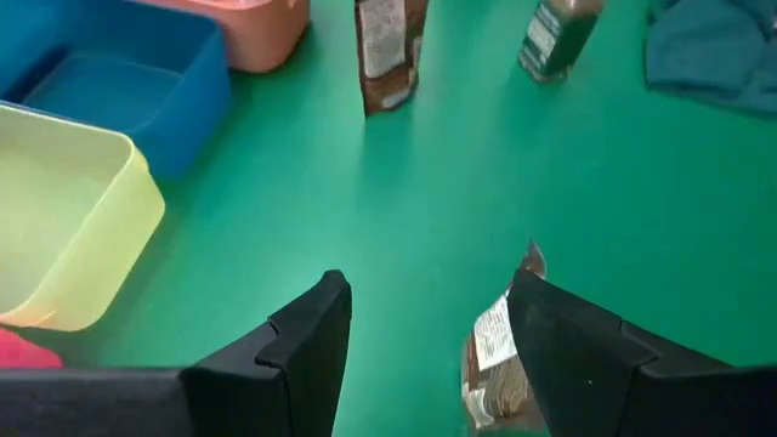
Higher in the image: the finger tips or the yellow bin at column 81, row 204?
The yellow bin at column 81, row 204.
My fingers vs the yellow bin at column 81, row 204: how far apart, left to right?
Left: 25.0cm.
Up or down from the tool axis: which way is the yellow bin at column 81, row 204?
Down.
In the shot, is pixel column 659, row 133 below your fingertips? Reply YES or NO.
NO.
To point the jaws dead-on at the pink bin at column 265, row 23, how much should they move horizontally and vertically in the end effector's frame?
Left: 11.6cm and up: 10.0cm.
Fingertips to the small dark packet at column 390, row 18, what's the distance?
24.7cm.
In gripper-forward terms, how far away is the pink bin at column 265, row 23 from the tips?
26.4cm.
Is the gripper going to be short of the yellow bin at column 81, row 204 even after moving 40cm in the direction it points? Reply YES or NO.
NO.
